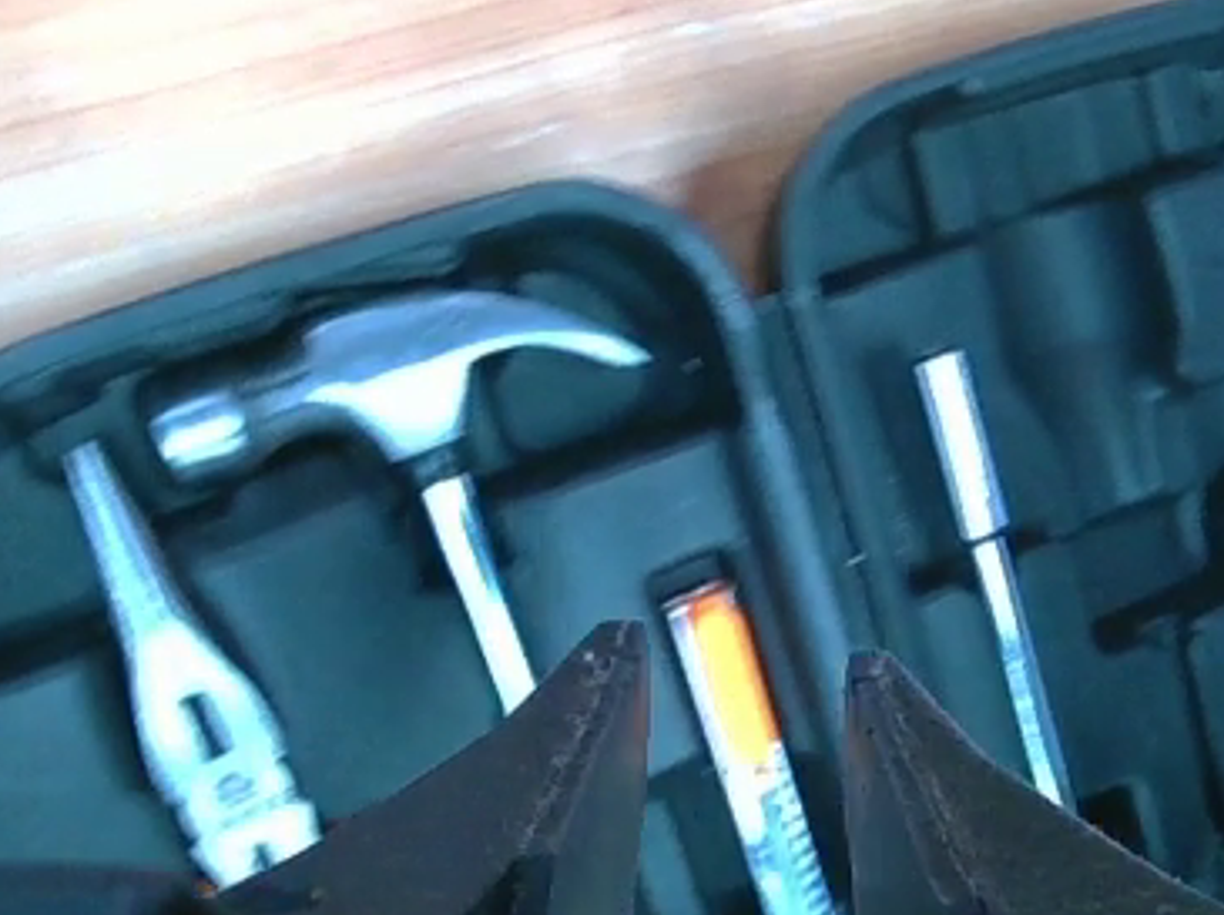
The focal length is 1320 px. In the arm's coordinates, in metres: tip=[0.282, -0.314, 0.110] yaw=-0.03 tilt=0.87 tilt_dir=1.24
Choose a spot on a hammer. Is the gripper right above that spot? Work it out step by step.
Hammer: at (380, 370)
Going straight down, the gripper lands at: (604, 597)
Offset right in the picture ≈ -0.036 m
Offset up in the picture ≈ 0.035 m
Picture right, in the arm's axes = (cos(yaw), sin(yaw)) = (cos(-0.03), sin(-0.03)) = (1.000, -0.030)
Picture up, in the arm's axes = (-sin(yaw), cos(yaw)) = (0.030, 1.000)
Move = offset right × picture right + offset up × picture up = -0.036 × (1.000, -0.030) + 0.035 × (0.030, 1.000) = (-0.035, 0.036) m
Target = tip + move = (0.282, -0.314) + (-0.035, 0.036) = (0.247, -0.278) m
Length of the move = √((-0.035)² + 0.036²) = 0.050 m
Lined up (within 0.02 m)? 0.050 ≥ 0.02, so no
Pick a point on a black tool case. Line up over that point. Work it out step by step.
Black tool case: at (1185, 229)
Going straight down, the gripper lands at: (604, 597)
Offset right in the picture ≈ 0.109 m
Offset up in the picture ≈ 0.067 m
Picture right, in the arm's axes = (cos(yaw), sin(yaw)) = (cos(-0.03), sin(-0.03)) = (1.000, -0.030)
Picture up, in the arm's axes = (-sin(yaw), cos(yaw)) = (0.030, 1.000)
Move = offset right × picture right + offset up × picture up = 0.109 × (1.000, -0.030) + 0.067 × (0.030, 1.000) = (0.111, 0.064) m
Target = tip + move = (0.282, -0.314) + (0.111, 0.064) = (0.393, -0.250) m
Length of the move = √(0.111² + 0.064²) = 0.128 m
Lined up before the move (within 0.02 m)? 0.128 ≥ 0.02, so no
